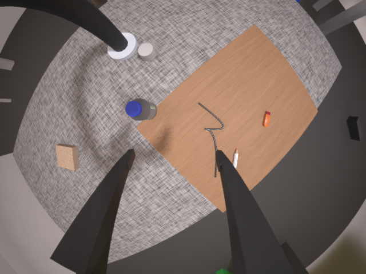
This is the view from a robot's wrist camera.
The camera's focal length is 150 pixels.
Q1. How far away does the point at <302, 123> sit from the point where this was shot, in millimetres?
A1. Around 371 millimetres.

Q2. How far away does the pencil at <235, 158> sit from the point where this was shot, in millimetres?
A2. Around 379 millimetres.

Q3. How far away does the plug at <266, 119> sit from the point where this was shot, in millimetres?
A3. Around 363 millimetres.

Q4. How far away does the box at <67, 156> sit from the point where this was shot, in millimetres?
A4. Around 370 millimetres.

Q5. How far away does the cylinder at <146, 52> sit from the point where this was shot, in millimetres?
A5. Around 317 millimetres.

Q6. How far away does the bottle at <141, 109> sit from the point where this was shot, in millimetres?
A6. Around 264 millimetres.

